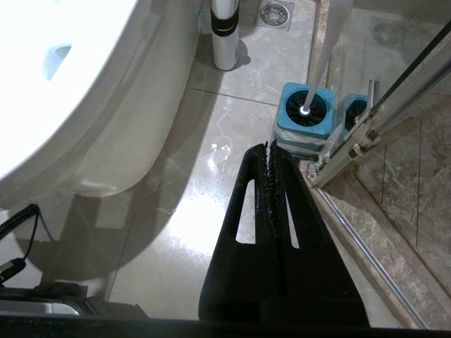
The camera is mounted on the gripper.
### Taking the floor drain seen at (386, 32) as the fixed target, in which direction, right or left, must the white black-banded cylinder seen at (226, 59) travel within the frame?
right

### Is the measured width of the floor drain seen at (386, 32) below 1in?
no

